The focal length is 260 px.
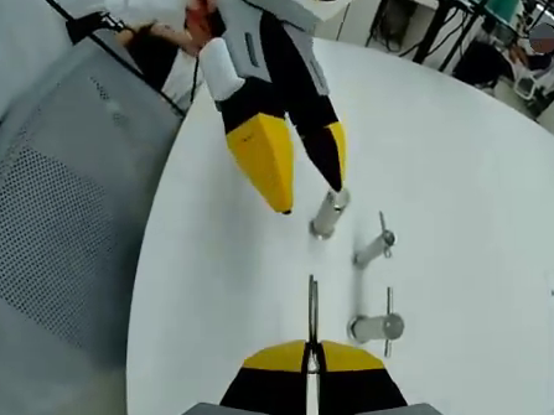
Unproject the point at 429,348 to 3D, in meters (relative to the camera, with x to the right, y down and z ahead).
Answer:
(0.150, 0.140, 0.204)

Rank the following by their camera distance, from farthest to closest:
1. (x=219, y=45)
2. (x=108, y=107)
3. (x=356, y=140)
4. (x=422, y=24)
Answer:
1. (x=422, y=24)
2. (x=356, y=140)
3. (x=108, y=107)
4. (x=219, y=45)

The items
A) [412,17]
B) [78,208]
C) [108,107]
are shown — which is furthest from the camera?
[412,17]

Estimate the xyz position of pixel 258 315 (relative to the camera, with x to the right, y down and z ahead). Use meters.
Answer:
(-0.017, 0.093, 0.215)

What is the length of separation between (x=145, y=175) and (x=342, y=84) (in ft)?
1.000

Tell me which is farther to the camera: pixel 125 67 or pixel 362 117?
pixel 362 117

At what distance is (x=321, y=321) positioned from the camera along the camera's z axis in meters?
0.215

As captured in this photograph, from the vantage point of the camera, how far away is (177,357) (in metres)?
0.191

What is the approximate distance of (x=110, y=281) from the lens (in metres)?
0.233

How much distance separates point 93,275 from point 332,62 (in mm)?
457

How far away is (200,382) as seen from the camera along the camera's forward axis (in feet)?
0.600

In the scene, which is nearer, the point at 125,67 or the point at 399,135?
the point at 125,67

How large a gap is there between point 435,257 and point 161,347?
293mm

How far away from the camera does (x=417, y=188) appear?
0.951 feet

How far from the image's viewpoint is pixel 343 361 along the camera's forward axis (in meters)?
0.085

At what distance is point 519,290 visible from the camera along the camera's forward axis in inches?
9.24

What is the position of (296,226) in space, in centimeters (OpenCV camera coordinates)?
(1.9, 1.8, 25.6)

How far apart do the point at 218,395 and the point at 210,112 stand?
317mm

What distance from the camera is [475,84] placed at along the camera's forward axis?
147.0cm

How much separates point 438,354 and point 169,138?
39.0 cm

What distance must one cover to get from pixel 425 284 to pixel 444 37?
1.938 meters

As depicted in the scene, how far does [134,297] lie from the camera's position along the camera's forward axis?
0.212m
